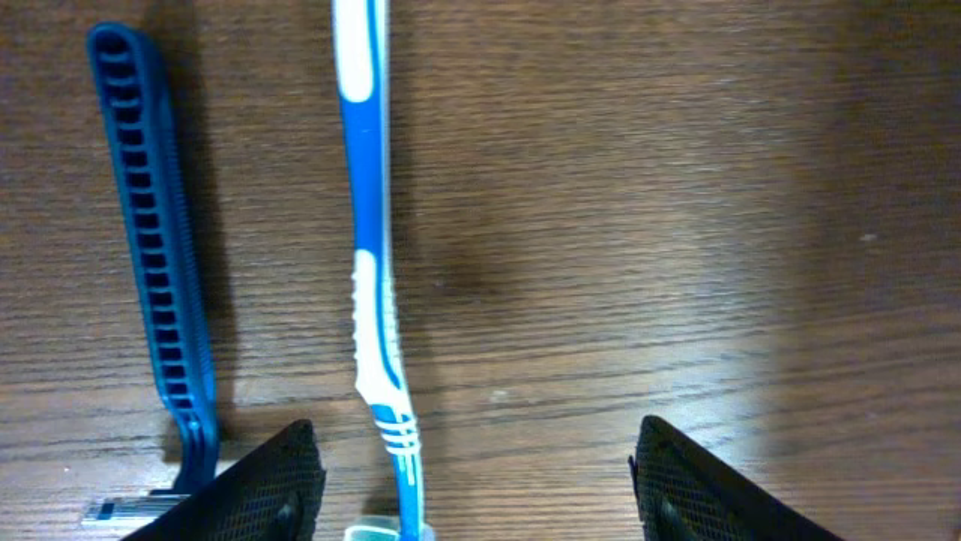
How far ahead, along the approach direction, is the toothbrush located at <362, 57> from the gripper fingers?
That'd be 3.6 cm.

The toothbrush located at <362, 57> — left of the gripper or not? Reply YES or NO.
YES

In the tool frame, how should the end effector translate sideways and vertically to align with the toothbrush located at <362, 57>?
It's 2.3 cm to the left and 6.8 cm up.

